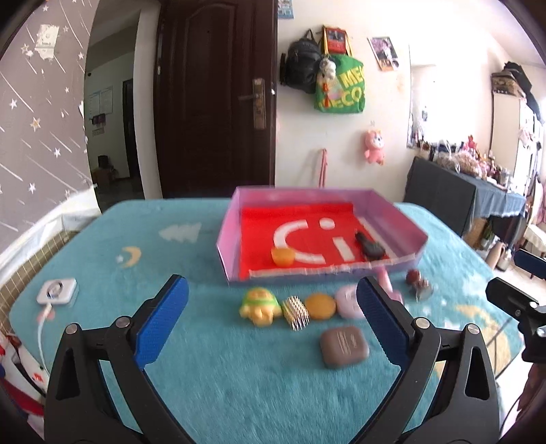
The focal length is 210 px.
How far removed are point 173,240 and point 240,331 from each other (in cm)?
24.2

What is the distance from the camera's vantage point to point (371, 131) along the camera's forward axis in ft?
4.044

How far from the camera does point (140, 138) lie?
1.251m

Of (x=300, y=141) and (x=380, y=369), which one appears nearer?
(x=380, y=369)

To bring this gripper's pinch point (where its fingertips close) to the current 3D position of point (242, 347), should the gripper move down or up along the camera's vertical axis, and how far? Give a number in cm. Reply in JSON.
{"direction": "down", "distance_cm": 10.4}

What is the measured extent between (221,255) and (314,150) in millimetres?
1244

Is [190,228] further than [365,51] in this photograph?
No

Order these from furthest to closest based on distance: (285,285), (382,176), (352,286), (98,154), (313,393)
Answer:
(98,154) → (382,176) → (285,285) → (352,286) → (313,393)

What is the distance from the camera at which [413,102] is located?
3.773 feet

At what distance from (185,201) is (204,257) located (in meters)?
0.275

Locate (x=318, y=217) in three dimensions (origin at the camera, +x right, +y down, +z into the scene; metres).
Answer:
(0.104, -0.002, 0.453)

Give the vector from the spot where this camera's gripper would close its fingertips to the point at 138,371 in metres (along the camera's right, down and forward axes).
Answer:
(-0.040, 0.011, -0.090)

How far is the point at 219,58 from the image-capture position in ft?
2.789

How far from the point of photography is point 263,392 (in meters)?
0.146

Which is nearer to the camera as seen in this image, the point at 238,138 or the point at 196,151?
the point at 238,138

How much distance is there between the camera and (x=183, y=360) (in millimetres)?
170

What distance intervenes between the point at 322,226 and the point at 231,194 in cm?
87.1

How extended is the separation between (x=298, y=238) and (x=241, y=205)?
143mm

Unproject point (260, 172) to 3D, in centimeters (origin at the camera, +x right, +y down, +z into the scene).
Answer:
(-5.6, -24.2, 109.9)

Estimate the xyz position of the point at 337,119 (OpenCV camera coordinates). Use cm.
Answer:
(43.5, -65.3, 123.5)

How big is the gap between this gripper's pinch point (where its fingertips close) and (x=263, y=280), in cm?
13.4

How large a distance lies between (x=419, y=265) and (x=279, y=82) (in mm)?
1258

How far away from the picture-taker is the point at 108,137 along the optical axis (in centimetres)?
302.4

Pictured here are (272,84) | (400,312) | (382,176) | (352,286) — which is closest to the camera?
(400,312)

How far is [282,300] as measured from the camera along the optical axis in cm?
25.8

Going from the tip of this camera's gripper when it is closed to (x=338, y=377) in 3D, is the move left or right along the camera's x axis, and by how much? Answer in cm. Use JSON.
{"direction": "right", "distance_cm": 6.6}

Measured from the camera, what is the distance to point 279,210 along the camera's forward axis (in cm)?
44.5
